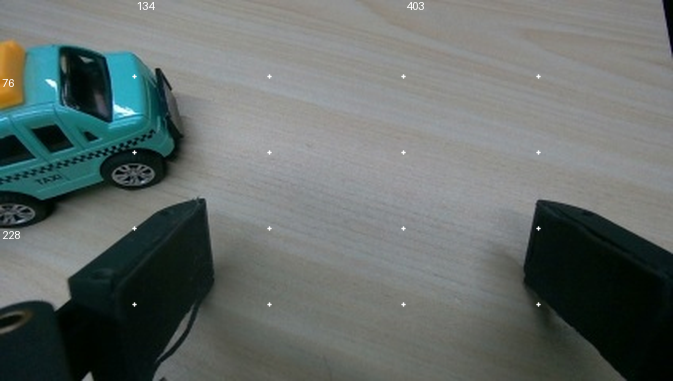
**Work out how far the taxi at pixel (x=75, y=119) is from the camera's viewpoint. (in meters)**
Roughly 0.089 meters

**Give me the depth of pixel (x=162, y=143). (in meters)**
Roughly 0.106 meters

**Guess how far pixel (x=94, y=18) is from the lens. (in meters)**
Roughly 0.155 meters

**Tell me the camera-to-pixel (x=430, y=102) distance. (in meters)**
Roughly 0.131 meters

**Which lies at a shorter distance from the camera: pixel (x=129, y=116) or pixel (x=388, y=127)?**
Pixel (x=129, y=116)

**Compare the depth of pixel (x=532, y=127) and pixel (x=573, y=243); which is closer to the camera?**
Pixel (x=573, y=243)

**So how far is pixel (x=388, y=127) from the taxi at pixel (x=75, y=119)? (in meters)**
Roughly 0.095 meters

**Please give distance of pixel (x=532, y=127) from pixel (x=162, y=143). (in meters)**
Roughly 0.128 meters

